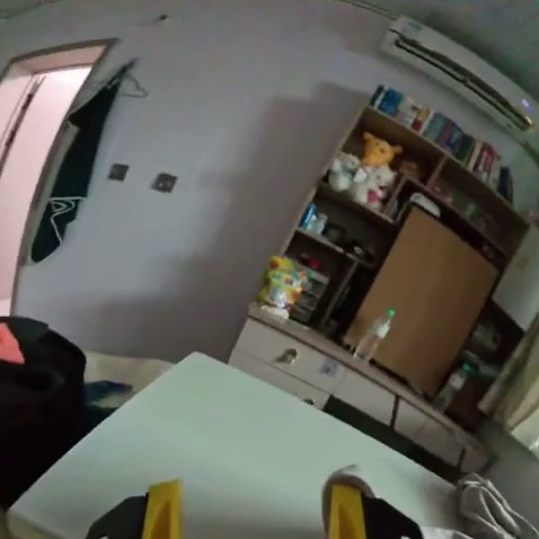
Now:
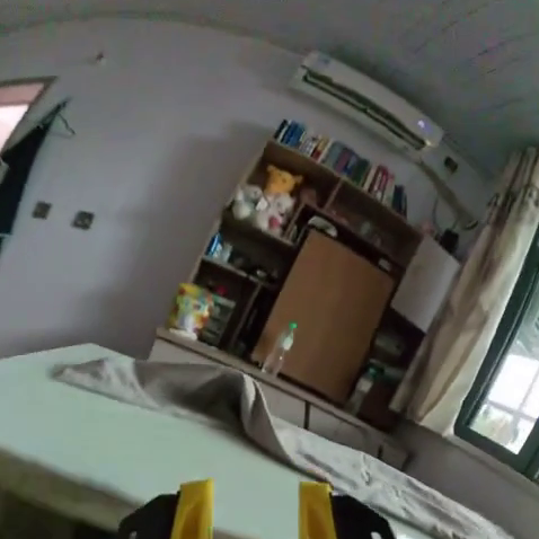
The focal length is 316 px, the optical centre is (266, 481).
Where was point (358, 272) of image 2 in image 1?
[460, 257]
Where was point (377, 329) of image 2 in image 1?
[476, 321]
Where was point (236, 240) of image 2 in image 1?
[331, 212]
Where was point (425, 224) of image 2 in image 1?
[531, 213]
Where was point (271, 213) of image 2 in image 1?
[370, 186]
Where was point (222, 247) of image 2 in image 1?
[317, 218]
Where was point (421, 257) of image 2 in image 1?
[526, 249]
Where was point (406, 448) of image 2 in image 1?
[488, 451]
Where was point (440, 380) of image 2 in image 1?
[535, 391]
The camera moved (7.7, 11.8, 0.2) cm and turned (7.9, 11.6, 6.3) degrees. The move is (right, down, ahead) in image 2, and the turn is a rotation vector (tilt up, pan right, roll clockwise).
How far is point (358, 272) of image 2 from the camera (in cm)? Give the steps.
In image 1: (460, 257)
Lens distortion: too large to triangulate
Depth: about 132.2 cm
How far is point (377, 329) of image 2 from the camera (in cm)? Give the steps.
In image 1: (476, 321)
Lens distortion: too large to triangulate
Depth: about 144.1 cm
